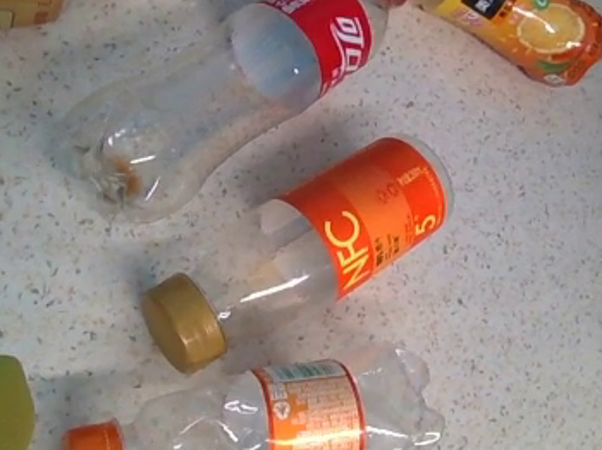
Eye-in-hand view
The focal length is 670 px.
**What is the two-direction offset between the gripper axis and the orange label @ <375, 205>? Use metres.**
0.007 right; 0.095 down

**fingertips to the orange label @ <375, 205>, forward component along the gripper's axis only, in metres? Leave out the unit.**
0.202

